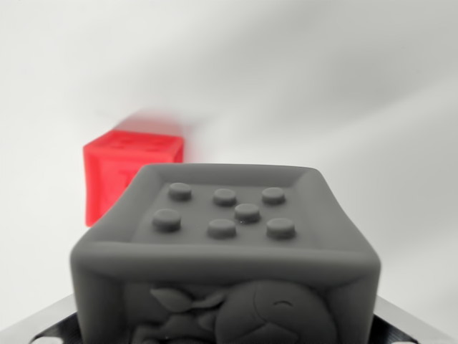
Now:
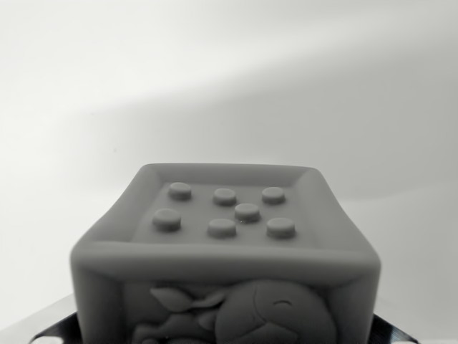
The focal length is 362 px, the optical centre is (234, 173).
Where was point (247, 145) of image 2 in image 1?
out of view
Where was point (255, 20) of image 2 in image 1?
out of view
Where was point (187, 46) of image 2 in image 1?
out of view
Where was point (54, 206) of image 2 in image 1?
[372, 124]
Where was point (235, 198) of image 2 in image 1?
moved
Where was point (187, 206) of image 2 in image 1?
moved
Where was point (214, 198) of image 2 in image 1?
moved
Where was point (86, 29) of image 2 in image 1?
out of view
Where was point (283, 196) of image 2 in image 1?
moved
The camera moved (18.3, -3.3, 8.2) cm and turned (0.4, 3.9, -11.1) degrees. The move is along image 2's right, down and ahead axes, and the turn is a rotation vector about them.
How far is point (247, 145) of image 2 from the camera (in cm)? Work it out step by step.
In image 1: out of view, so can't triangulate
Estimated depth ≈ 18.4 cm
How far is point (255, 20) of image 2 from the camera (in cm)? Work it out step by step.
In image 1: out of view, so can't triangulate
Estimated depth ≈ 16.7 cm
